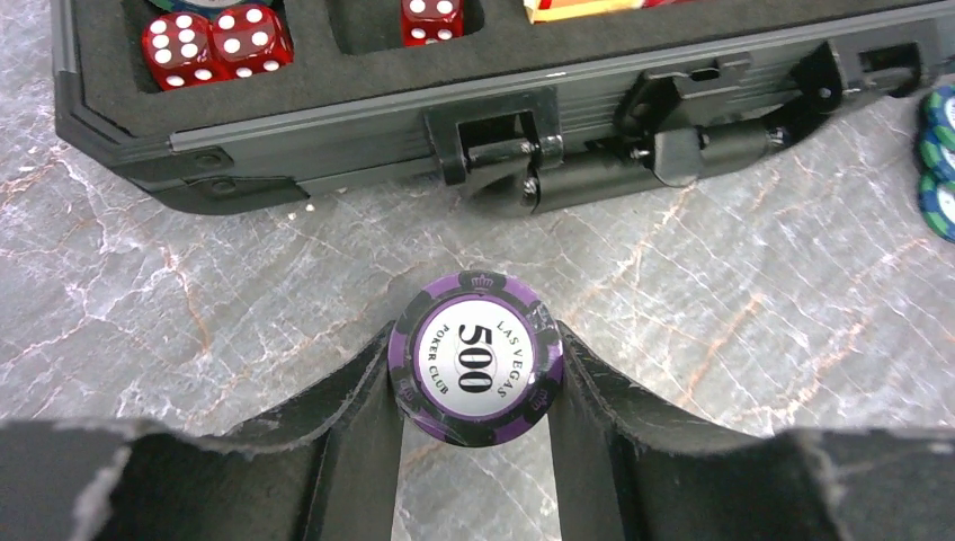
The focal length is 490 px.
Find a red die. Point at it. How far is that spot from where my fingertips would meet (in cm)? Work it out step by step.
Where the fingertips would meet: pixel (478, 333), depth ≈ 14.9 cm
Red die: pixel (443, 27), depth ≈ 13.8 cm
Forward = object depth - fingertip depth = 13.8 - 14.9 = -1.1 cm
Right of the fingertips ≈ -1.0 cm
Down from the fingertips ≈ -8.8 cm
Total distance = √(forward² + right² + down²) = √((-1.1)² + (-1.0)² + (-8.8)²) = 8.9 cm
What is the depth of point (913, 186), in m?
0.209
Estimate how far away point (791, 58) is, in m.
0.147
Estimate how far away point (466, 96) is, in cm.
12.6
